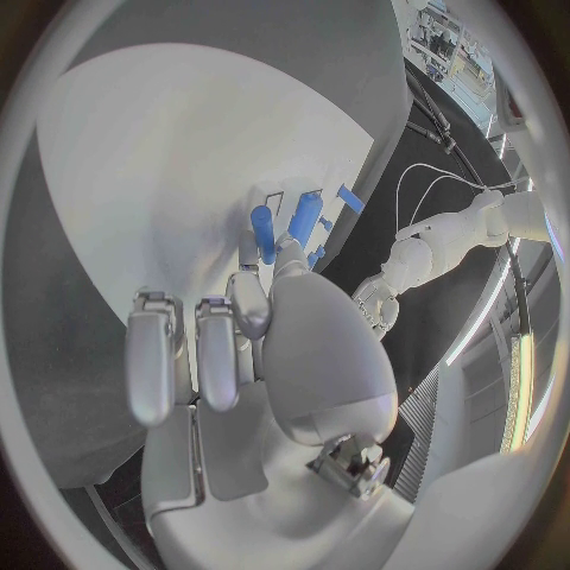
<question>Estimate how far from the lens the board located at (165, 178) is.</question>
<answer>2.3 in</answer>
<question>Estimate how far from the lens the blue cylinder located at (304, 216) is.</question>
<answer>5.3 in</answer>
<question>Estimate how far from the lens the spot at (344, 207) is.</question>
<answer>13.5 in</answer>
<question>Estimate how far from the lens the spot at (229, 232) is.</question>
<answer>4.5 in</answer>
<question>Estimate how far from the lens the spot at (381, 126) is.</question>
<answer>8.5 in</answer>
